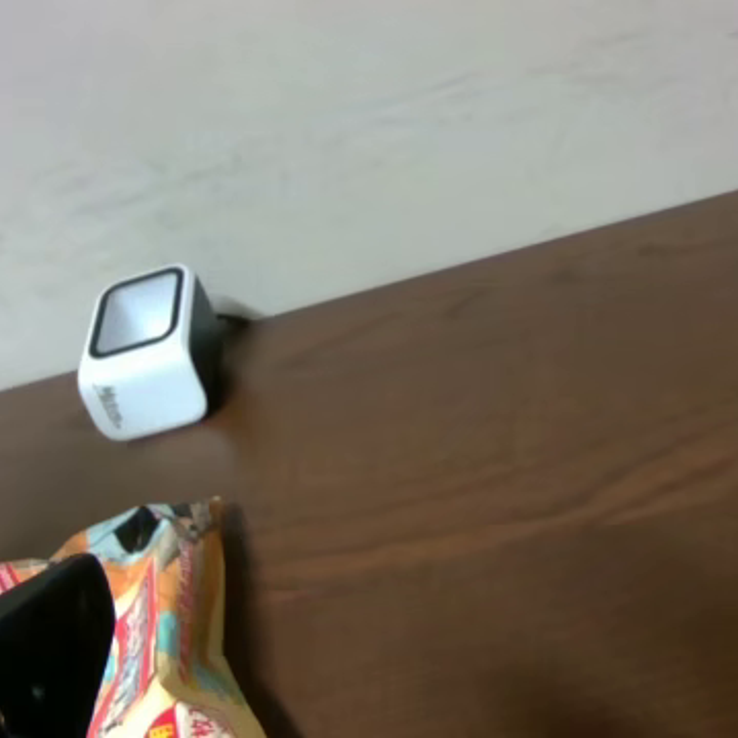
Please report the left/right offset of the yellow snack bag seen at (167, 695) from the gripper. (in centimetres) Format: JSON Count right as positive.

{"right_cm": -9.1}

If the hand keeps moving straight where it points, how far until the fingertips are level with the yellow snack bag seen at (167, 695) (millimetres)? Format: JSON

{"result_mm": 86}

